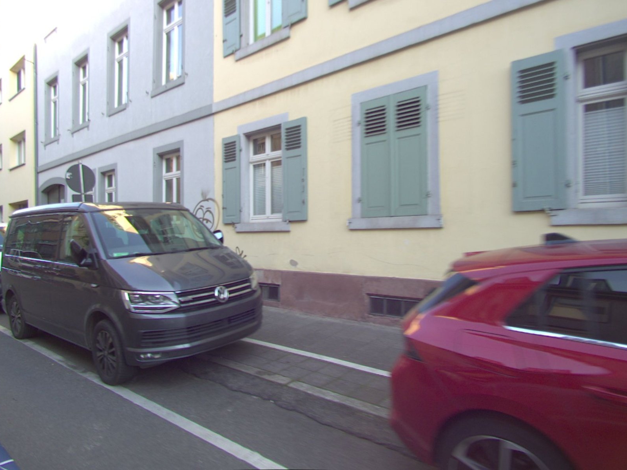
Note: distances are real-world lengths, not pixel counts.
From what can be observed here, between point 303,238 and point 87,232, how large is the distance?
360 centimetres

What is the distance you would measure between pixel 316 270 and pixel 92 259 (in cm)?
368

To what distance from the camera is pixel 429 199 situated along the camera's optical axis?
557 cm

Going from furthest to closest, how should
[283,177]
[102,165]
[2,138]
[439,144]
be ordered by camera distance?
[2,138], [102,165], [283,177], [439,144]

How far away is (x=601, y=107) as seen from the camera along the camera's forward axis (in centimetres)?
472

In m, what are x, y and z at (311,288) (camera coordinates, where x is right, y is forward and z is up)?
(-0.04, 6.73, -0.90)

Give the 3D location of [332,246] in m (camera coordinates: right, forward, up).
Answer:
(0.31, 6.52, -0.18)

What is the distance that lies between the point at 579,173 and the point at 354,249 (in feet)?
9.79

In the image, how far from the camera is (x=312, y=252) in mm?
6792

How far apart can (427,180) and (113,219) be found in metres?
4.13

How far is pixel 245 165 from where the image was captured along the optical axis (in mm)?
7831

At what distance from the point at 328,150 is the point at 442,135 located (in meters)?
1.90

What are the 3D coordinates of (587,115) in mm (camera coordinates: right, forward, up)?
(3112, 4717, 1324)

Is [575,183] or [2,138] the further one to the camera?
[2,138]

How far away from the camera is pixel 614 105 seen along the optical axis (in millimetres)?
4669

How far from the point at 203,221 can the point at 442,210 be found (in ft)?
10.9

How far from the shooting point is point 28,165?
15266 mm

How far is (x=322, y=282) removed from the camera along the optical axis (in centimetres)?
663

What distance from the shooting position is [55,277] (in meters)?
4.56

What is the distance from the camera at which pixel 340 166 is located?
6431mm

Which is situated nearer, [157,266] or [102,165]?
[157,266]

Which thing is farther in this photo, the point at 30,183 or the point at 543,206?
the point at 30,183

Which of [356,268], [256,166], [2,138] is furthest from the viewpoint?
[2,138]
